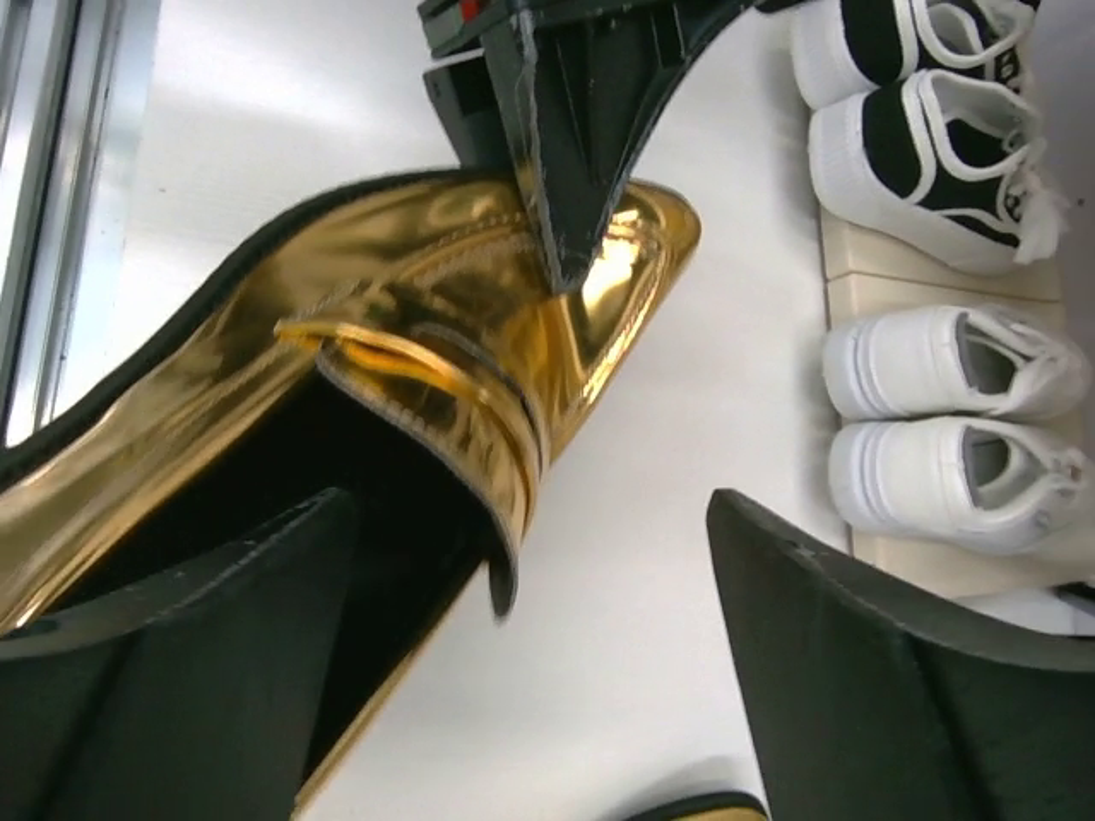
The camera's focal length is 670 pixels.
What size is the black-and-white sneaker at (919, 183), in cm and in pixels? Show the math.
Physical size ≈ 15.8 cm
Endpoints: (829, 209), (1045, 149)
Apparent size = √((1045 − 829)² + (209 − 149)²) = 224 px
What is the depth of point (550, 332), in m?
0.21
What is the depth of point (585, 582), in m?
0.38
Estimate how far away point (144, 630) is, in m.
0.07
